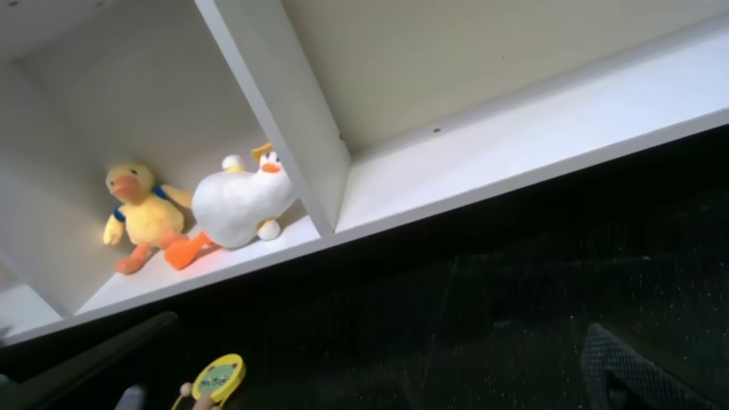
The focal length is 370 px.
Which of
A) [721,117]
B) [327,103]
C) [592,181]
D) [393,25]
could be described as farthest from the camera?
[327,103]

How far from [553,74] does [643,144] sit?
0.679 ft

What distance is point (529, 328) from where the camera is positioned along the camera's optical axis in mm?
275

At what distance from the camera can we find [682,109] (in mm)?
270

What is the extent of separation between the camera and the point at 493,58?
0.432 metres

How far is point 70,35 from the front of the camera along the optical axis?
401mm

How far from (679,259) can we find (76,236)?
1.926ft

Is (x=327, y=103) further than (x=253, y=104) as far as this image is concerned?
Yes

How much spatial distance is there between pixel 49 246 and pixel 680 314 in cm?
56.9

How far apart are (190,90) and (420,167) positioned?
276 millimetres

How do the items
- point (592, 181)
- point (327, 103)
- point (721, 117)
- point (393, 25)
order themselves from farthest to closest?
point (327, 103) → point (393, 25) → point (592, 181) → point (721, 117)

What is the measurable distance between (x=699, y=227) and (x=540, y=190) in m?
0.135

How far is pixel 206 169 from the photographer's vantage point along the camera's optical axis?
1.545 ft

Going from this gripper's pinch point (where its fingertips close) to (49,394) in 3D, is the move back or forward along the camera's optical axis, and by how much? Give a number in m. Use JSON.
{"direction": "back", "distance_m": 0.034}

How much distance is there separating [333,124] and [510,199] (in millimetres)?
220

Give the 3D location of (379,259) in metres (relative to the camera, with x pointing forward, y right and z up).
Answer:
(0.416, 0.019, -0.056)

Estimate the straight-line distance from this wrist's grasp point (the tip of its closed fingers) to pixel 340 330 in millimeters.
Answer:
266

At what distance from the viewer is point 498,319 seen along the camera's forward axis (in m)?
0.292

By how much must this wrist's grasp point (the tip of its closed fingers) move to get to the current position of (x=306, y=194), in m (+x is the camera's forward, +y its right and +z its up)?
(0.214, -0.047, 0.043)

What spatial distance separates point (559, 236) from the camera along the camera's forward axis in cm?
33.7

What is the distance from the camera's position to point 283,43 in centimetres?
36.1

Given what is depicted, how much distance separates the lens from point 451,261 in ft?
1.201

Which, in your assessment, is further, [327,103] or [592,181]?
[327,103]

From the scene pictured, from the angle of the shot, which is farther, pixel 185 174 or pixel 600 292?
pixel 185 174

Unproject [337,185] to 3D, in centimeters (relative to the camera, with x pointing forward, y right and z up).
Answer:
(38.2, -2.5, 2.4)

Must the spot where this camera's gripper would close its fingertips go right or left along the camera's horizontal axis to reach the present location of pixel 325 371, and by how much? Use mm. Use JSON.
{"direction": "left", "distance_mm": 32}

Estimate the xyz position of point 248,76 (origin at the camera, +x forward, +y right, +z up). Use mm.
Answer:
(268, -82, 95)
